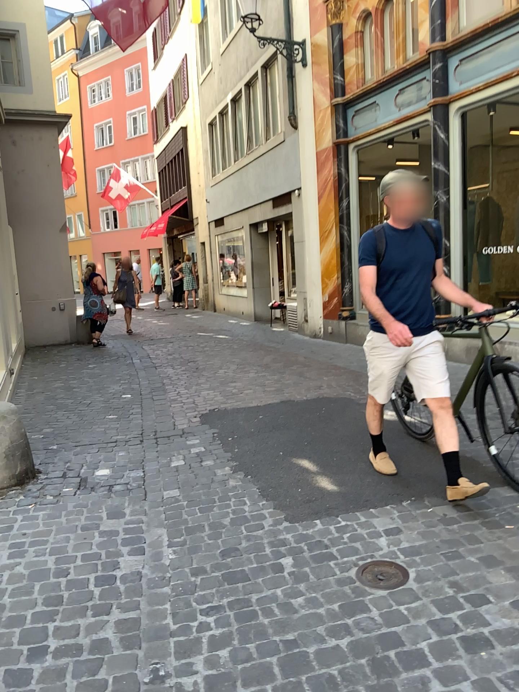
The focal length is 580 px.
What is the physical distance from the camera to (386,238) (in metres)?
3.01

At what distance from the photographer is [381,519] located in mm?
2779

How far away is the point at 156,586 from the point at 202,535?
1.41ft

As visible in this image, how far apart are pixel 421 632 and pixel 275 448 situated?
2052 mm

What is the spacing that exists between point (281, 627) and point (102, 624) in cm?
67

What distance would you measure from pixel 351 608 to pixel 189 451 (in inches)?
82.5

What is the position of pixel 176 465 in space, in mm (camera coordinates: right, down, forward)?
(-554, 789, 3756)

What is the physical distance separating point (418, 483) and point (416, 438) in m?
0.79

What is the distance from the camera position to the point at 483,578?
7.33 feet

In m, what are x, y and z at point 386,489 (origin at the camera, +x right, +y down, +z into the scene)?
(0.68, 0.79, 3.12)

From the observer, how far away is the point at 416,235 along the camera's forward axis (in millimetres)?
3055

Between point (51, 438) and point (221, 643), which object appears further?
point (51, 438)

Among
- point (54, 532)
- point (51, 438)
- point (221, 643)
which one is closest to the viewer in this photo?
point (221, 643)

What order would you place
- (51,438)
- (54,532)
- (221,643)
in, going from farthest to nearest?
(51,438) > (54,532) > (221,643)

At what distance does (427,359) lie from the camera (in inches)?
121

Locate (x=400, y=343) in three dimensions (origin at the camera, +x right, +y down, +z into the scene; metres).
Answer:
(0.67, 0.00, 2.76)

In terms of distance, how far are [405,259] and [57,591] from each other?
2.27 meters

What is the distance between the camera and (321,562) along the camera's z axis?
96.0 inches

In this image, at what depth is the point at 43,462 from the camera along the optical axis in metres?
3.87

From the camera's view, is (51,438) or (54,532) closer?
(54,532)

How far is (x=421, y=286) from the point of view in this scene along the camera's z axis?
311 centimetres

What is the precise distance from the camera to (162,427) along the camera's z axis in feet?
15.4
